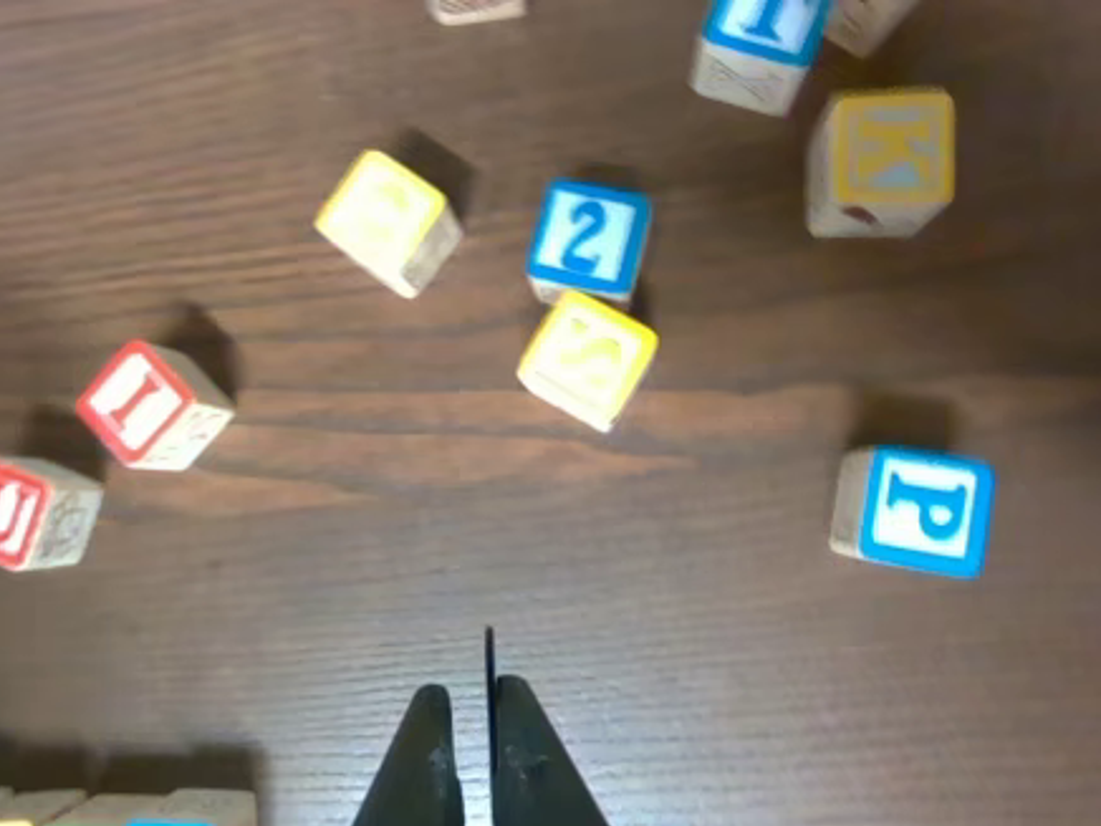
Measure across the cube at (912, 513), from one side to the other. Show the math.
True span ~ 3.0 cm
Edge pixels: (903, 566), (923, 451)
Span in the image = sqrt((923 - 903)**2 + (566 - 451)**2) = 117 px
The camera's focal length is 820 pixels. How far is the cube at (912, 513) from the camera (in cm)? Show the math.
Depth = focal length * true span / span in the image = 820 * 3.0 / 117 = 21.0 cm
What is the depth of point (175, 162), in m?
0.29
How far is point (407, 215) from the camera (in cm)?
24.3
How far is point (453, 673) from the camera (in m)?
0.26
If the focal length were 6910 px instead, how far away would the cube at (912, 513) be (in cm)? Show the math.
Depth = focal length * true span / span in the image = 6910 * 3.0 / 117 = 177.2 cm
